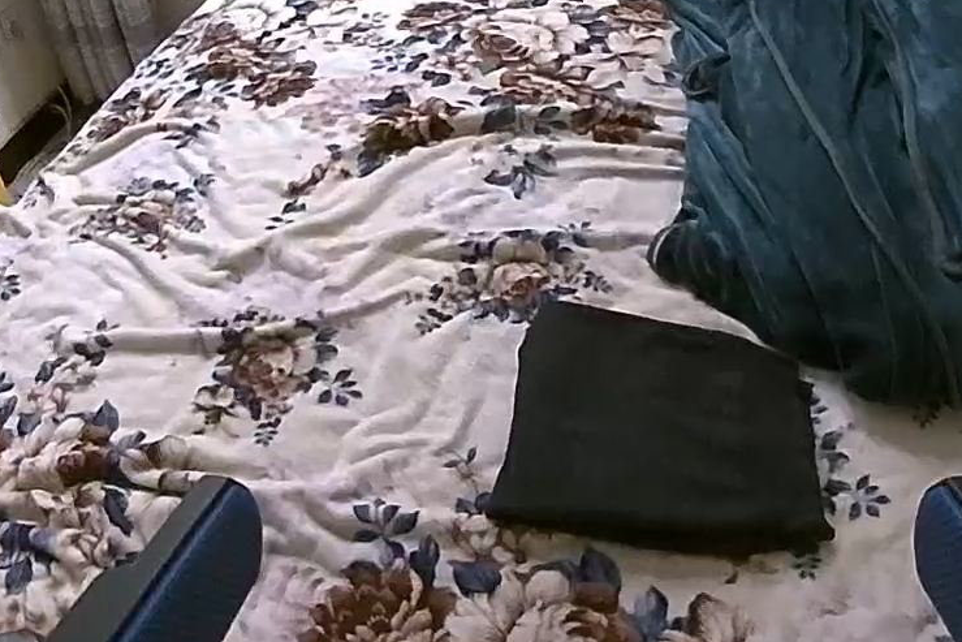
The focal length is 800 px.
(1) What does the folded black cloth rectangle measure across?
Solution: 0.302 m.
